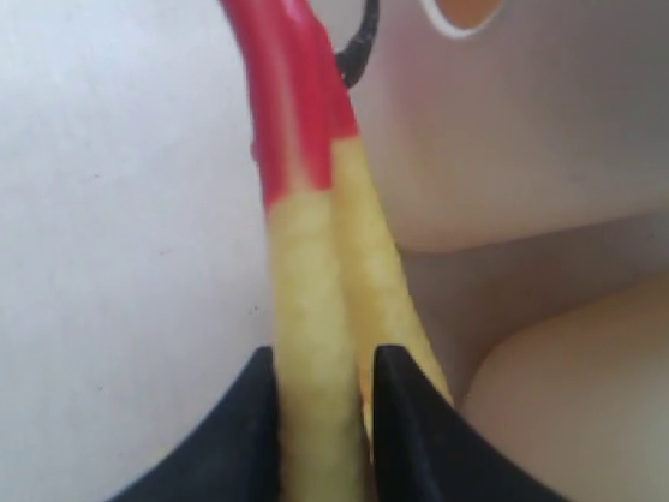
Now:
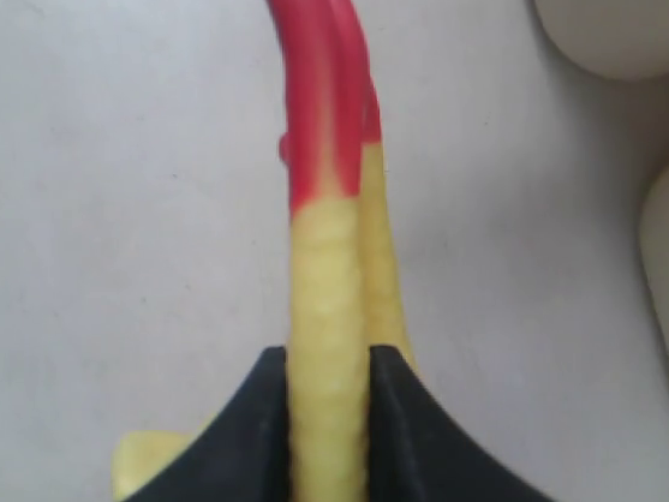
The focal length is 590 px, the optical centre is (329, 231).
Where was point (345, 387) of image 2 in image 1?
moved
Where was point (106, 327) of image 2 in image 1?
out of view
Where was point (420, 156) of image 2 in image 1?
[168, 352]
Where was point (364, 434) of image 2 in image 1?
on the gripper
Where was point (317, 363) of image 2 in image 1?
moved
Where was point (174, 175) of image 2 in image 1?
out of view
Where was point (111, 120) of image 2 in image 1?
out of view
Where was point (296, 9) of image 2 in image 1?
moved
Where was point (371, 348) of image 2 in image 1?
on the gripper
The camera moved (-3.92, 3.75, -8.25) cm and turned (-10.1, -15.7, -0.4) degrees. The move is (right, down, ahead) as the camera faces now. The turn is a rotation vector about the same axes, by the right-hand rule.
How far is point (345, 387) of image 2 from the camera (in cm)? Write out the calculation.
In image 1: it moved, so can't triangulate
Estimated depth ≈ 9.4 cm
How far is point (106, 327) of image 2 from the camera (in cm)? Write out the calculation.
In image 1: out of view, so can't triangulate
Estimated depth ≈ 24.5 cm
